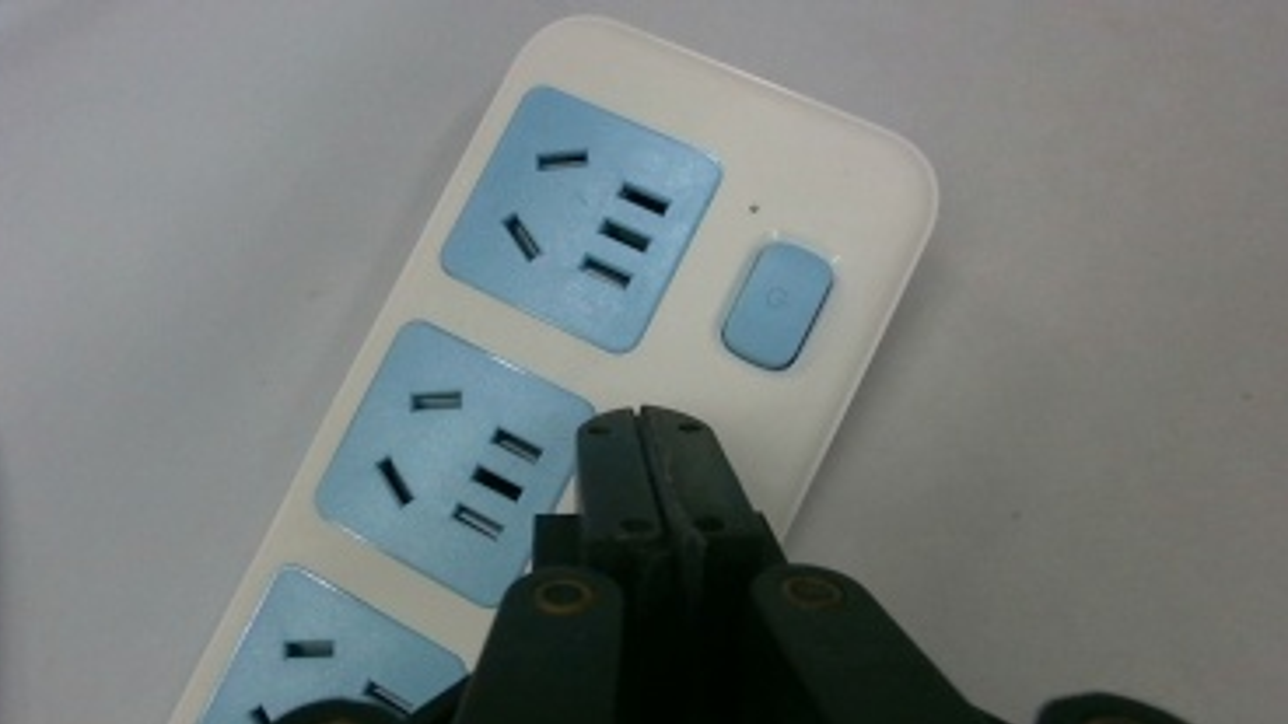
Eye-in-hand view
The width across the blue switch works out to 1.2 cm.
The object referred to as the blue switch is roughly 1.9 cm long.
